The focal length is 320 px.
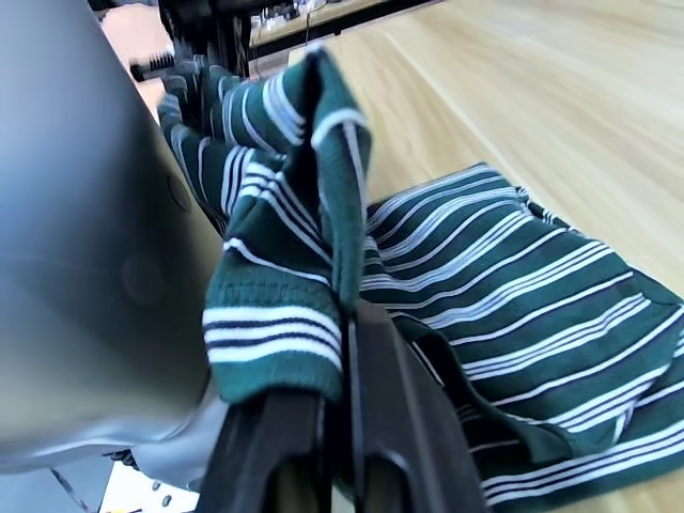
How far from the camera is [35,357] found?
0.089 metres

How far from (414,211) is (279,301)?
0.214m

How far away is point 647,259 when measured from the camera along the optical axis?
190mm

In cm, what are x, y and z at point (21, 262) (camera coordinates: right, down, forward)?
(-8.4, -0.4, 8.4)

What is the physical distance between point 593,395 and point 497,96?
0.358 m

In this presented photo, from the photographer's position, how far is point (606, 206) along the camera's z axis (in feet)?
0.734

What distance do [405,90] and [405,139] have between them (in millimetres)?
143

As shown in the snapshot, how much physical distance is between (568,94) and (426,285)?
28.9 cm

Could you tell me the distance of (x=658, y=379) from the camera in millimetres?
146

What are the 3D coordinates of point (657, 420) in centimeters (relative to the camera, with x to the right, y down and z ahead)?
(14.1, 6.5, 14.2)

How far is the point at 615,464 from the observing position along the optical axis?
0.449 ft

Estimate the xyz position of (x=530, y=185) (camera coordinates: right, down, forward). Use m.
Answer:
(0.151, -0.073, 0.261)

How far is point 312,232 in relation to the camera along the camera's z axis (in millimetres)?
73

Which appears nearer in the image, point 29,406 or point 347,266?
point 347,266

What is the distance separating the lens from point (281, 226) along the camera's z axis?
70 millimetres

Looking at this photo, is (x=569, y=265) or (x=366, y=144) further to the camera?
(x=569, y=265)

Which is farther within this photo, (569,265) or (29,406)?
(569,265)

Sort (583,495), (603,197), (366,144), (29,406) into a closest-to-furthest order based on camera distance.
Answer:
(366,144), (29,406), (583,495), (603,197)

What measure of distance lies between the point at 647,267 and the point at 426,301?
12.7 cm

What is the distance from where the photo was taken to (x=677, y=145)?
243mm

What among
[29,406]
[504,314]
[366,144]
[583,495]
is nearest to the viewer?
[366,144]

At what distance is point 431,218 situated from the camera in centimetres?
24.5

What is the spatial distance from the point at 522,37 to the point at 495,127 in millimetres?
256
